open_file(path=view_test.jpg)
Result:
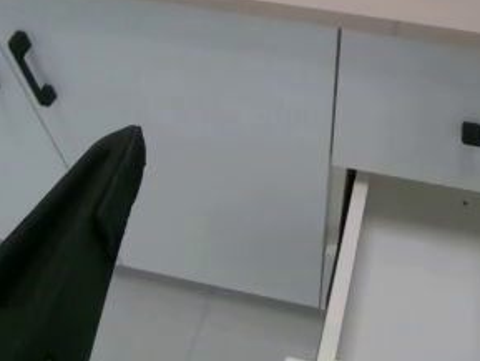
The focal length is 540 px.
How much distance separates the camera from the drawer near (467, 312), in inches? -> 25.9 in
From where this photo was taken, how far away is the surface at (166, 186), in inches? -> 29.8 in
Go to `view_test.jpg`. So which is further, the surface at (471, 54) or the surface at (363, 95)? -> The surface at (363, 95)
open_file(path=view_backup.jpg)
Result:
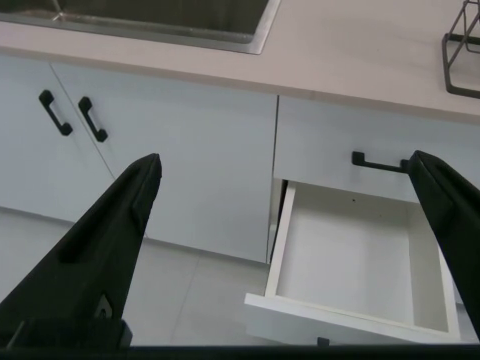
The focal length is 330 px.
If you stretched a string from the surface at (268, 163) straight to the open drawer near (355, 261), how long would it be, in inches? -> 11.7 in
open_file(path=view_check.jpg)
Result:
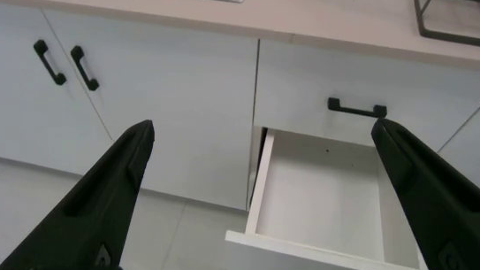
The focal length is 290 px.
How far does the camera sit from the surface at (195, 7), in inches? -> 18.1 in
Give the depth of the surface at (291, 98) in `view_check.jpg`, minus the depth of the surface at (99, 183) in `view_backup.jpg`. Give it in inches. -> -11.9 in
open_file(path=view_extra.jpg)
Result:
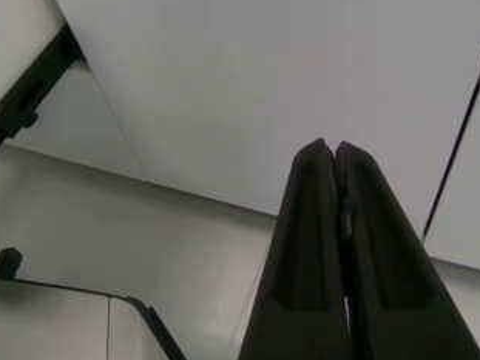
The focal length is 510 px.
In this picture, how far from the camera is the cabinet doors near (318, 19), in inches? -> 13.9 in
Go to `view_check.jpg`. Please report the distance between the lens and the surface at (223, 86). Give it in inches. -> 20.7 in
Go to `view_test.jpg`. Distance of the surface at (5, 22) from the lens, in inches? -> 23.3 in
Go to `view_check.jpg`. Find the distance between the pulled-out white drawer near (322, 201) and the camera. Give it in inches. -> 25.8 in
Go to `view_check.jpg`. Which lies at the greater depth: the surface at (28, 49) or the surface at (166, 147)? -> The surface at (166, 147)
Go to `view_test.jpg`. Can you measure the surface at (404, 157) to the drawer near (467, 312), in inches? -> 9.7 in
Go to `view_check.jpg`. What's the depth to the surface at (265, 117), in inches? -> 22.1 in
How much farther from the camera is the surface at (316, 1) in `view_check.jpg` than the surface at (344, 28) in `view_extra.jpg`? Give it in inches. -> 5.0 in
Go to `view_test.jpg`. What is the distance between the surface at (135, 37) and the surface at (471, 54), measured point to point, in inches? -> 12.6 in
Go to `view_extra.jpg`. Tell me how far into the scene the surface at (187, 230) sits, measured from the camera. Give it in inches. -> 29.4 in
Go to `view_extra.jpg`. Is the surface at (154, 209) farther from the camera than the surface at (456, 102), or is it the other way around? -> The surface at (154, 209)
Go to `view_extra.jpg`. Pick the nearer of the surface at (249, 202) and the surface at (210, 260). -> The surface at (249, 202)
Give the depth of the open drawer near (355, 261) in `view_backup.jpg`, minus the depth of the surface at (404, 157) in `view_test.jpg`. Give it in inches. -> 4.6 in
